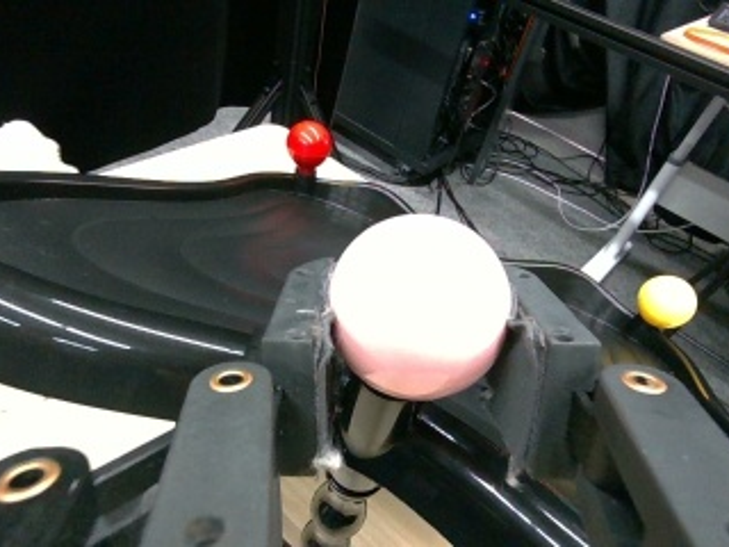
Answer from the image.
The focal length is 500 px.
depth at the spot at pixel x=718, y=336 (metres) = 1.51
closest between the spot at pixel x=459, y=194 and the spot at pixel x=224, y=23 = spot at pixel x=224, y=23
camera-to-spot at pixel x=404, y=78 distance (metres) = 1.57
